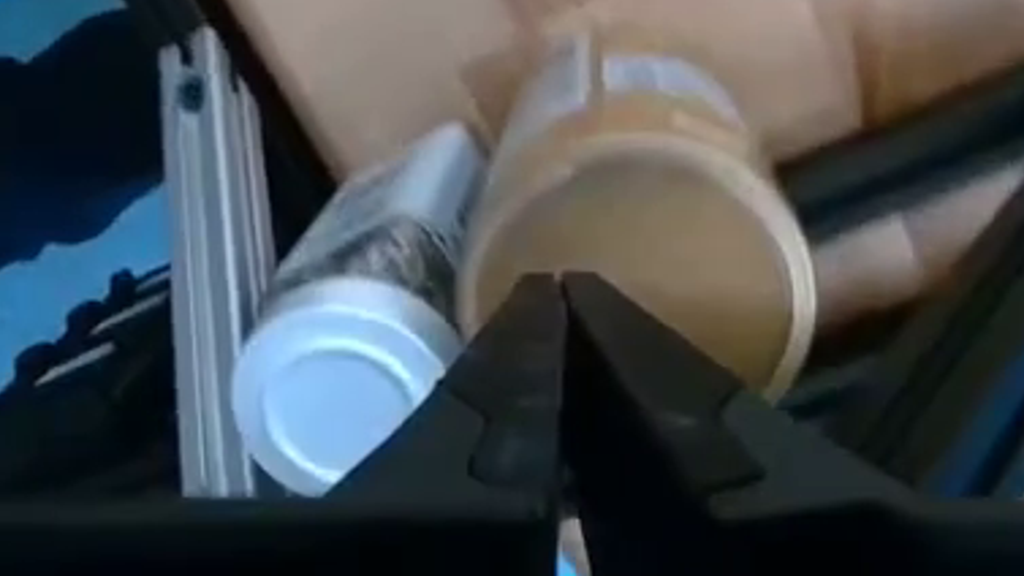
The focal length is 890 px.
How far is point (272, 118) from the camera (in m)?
0.26
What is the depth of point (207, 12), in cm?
26.2
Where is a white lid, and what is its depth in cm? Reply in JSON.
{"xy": [354, 346], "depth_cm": 16.8}
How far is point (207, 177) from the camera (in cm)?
23.2
